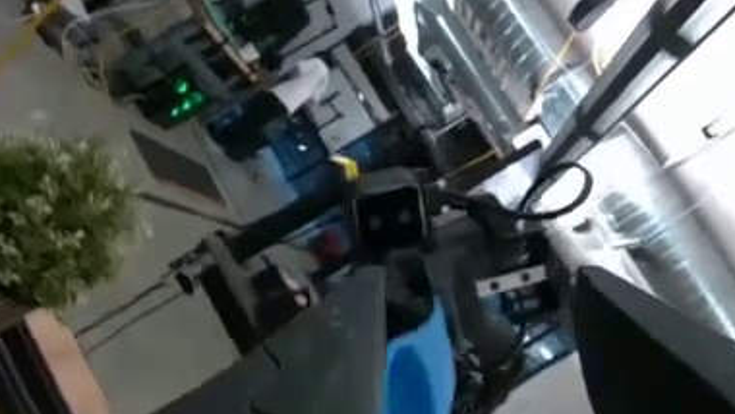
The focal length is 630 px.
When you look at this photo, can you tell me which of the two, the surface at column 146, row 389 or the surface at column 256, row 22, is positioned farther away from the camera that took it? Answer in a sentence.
In terms of distance to the camera, between the surface at column 146, row 389 and the surface at column 256, row 22 the larger belongs to the surface at column 256, row 22.
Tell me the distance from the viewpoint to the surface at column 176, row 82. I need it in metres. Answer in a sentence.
The distance from the camera to the surface at column 176, row 82 comes out to 4.75 m.
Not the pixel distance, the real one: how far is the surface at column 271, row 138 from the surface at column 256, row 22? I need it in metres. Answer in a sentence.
The distance of the surface at column 271, row 138 from the surface at column 256, row 22 is about 0.90 m.
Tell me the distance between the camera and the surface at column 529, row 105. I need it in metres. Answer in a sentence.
In camera coordinates, the surface at column 529, row 105 has a depth of 4.81 m.
